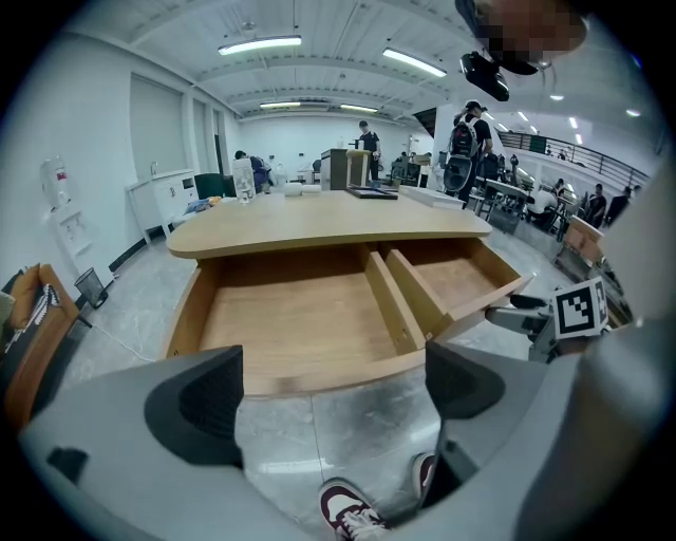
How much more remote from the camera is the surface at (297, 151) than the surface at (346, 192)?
13.2 feet

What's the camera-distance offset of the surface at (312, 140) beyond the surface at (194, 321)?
14.0 feet

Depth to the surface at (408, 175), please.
13.8 feet

